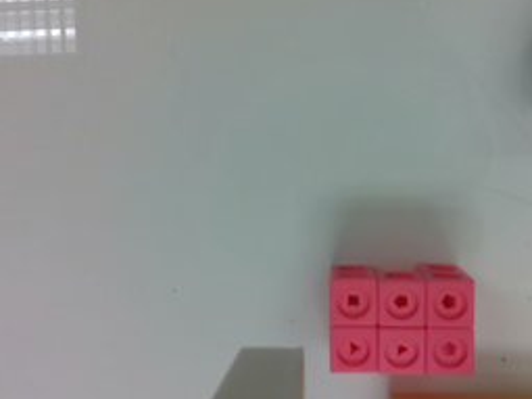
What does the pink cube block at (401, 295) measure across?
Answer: 19 millimeters
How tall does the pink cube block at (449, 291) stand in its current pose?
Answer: 39 millimeters
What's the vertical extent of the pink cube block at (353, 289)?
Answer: 38 millimeters
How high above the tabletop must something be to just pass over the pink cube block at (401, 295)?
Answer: 38 millimeters
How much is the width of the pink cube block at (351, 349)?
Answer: 19 millimeters
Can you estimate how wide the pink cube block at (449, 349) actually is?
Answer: 19 millimeters
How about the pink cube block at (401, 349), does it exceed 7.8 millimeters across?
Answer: Yes
